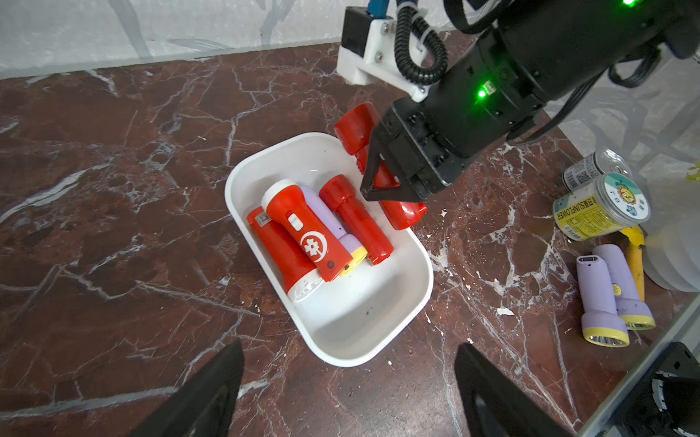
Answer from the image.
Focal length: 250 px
find the forward offset of the smaller lavender flashlight @ 603,326 from the fingertips along the gripper's pointing direction
A: 9.3 cm
B: 17.3 cm
Answer: B
How far does the TCP still need to travel forward to reach the level of the red flashlight @ 285,207?
A: 12.6 cm
B: 27.3 cm
C: 18.5 cm
Answer: C
Tell me how much farther the gripper must advance to line up with the shallow white plastic tray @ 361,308.
A: 16.7 cm
B: 11.8 cm
Answer: A
How far sideways must you move the gripper to be aligned with the smaller lavender flashlight @ 603,326?
A: right by 35.1 cm
B: left by 35.1 cm
Answer: A
